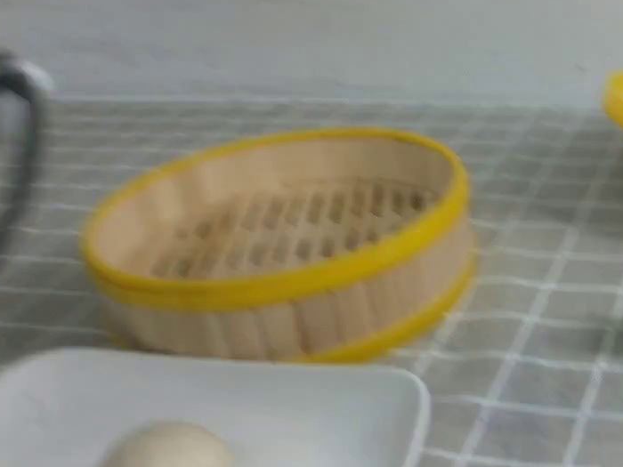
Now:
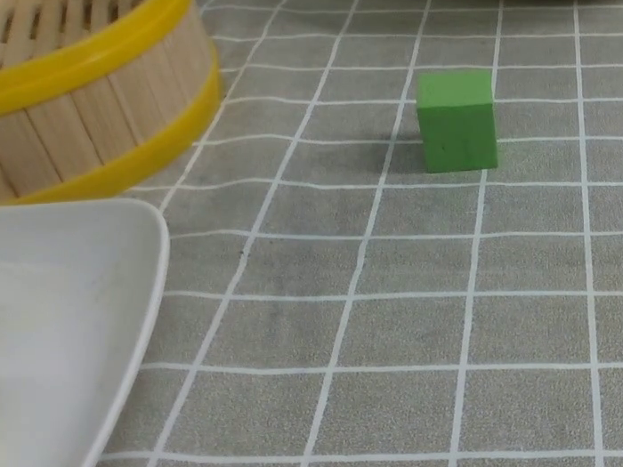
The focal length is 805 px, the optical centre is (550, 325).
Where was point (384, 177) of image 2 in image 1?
[604, 359]
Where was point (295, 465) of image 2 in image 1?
out of view
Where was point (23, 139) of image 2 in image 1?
[326, 310]
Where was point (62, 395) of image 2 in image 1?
out of view
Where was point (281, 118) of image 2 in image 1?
[521, 299]
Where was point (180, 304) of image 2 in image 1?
[427, 458]
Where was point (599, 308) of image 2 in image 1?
out of view
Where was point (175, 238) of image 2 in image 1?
[428, 399]
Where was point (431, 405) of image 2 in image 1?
out of view
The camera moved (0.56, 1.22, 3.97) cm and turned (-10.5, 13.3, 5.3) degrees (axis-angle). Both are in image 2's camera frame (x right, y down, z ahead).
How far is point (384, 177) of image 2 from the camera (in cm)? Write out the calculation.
Match in image 1: (604, 359)
Lens distortion: small
Corrected for the turn = (604, 359) rotated by (10.5, -13.3, -5.3) degrees = (411, 213)
Disparity in y = 213 - 177 = 36 px
Pixels from centre = 213 - 325 = -112 px
Depth = (focal length * move down - pixels from centre * move ahead) / disparity = (805 * 1.22 - (-112) * 3.97) / 36 = (982.1 - (-444.64)) / 36 = 1426.74 / 36 = 39.6 cm
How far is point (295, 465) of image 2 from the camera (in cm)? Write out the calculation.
Match in image 1: out of view, so can't triangulate
Estimated depth ≈ 26.8 cm
